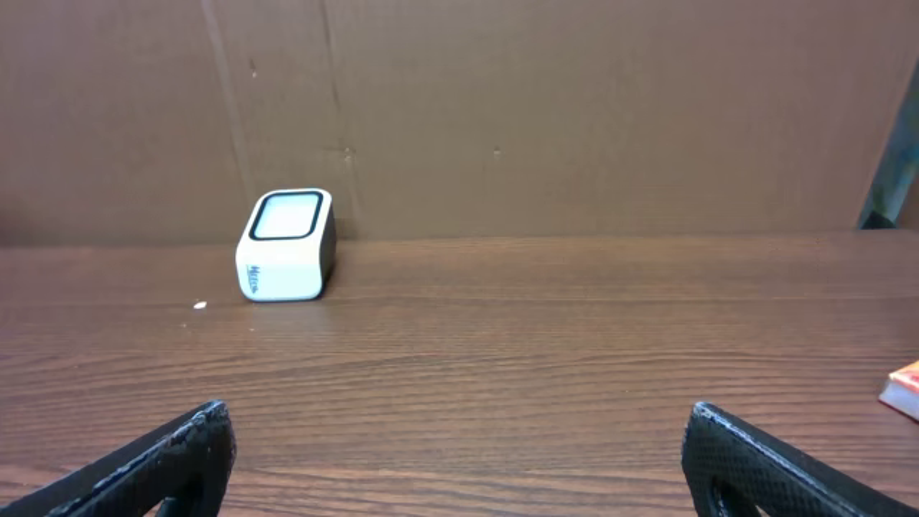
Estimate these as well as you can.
- For alignment with the package seen at (898, 379), would you move the gripper left or right?
= right
- What advance is still needed to bring the fingertips level with the package seen at (898, 379) (cm)?
= 19.7
